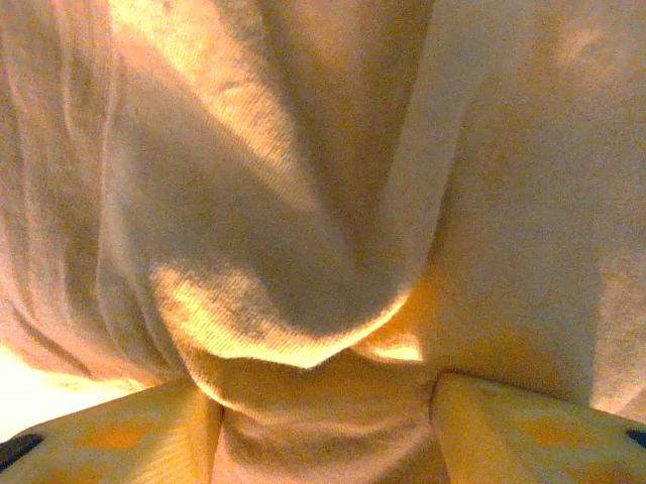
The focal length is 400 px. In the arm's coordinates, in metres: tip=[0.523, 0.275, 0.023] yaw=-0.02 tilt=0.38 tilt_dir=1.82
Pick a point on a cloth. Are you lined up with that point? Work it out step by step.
Cloth: at (310, 207)
Spot straight below the gripper: (330, 392)
Offset right in the picture ~ -0.003 m
Offset up in the picture ~ 0.044 m
Picture right, in the arm's axes = (cos(yaw), sin(yaw)) = (cos(-0.02), sin(-0.02)) = (1.000, -0.020)
Picture up, in the arm's axes = (-sin(yaw), cos(yaw)) = (0.020, 1.000)
Move = offset right * picture right + offset up * picture up = -0.003 * (1.000, -0.020) + 0.044 * (0.020, 1.000) = (-0.002, 0.044) m
Target = tip + move = (0.523, 0.275) + (-0.002, 0.044) = (0.521, 0.319) m
Length of the move = sqrt((-0.002)**2 + 0.044**2) = 0.044 m
Lined up (within 0.02 m)? 0.044 >= 0.02, so no
